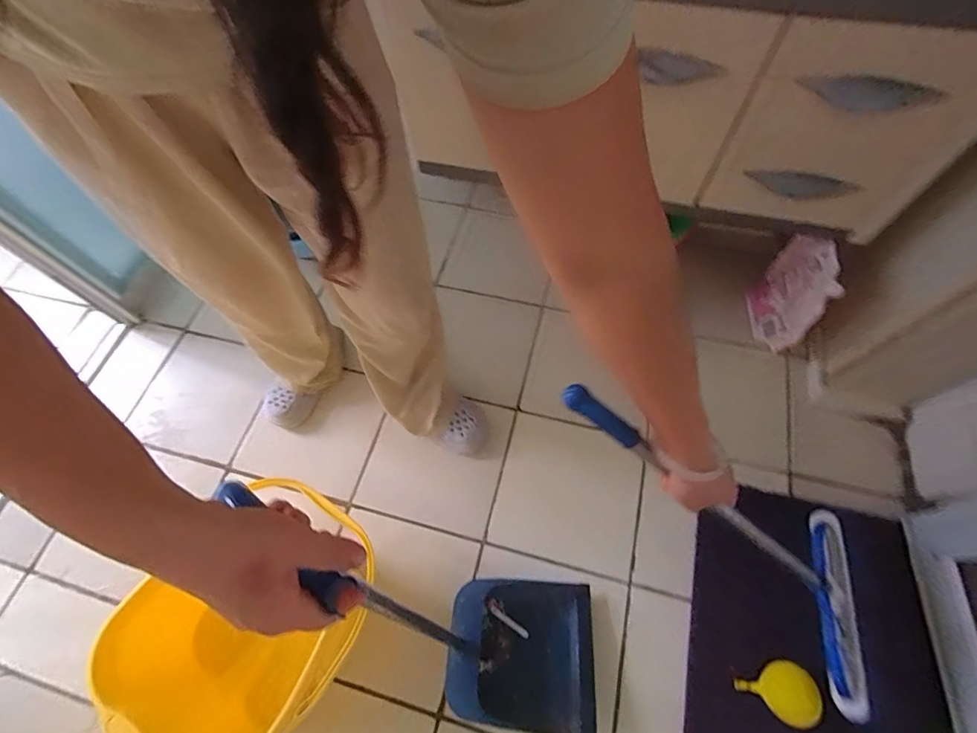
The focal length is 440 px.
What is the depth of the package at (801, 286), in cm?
100.5
